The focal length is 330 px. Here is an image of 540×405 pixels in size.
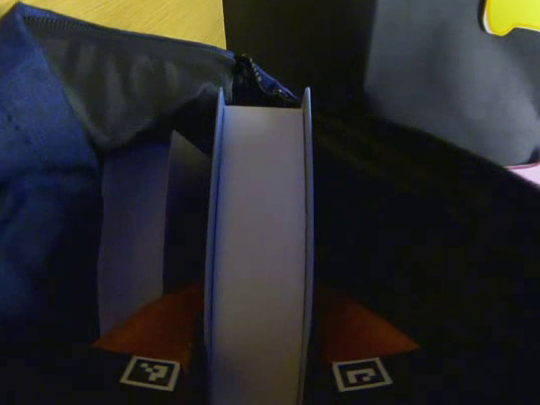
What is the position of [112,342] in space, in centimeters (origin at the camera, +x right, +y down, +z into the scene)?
(-5.0, 5.6, 8.8)

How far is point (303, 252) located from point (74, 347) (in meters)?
0.09

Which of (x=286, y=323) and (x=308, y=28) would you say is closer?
(x=286, y=323)

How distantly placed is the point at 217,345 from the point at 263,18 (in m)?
0.35

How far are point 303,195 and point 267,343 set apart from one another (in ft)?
0.21

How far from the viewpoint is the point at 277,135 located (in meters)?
0.12

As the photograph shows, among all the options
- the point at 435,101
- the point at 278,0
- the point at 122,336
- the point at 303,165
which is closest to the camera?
the point at 122,336

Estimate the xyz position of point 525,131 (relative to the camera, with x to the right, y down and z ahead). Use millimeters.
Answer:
(457, -113, 421)

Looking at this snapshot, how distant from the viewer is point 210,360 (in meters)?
0.10

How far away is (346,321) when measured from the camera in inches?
4.36

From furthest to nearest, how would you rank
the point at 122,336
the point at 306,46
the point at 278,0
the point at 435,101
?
the point at 435,101
the point at 306,46
the point at 278,0
the point at 122,336

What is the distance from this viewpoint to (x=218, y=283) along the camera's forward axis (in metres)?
0.11

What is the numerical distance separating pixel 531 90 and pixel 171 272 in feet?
1.82

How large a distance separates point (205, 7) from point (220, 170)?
0.805ft

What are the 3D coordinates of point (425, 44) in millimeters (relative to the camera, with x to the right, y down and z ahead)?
(196, -209, 313)

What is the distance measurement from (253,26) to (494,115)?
39.8 cm

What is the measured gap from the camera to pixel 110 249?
0.13 m

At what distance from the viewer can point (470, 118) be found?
40.7 cm

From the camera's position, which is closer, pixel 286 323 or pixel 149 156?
pixel 286 323

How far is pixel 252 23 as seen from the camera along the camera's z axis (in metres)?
0.31

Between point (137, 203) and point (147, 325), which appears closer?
point (147, 325)

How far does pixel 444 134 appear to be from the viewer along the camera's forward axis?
436mm

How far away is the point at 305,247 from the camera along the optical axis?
0.378 feet
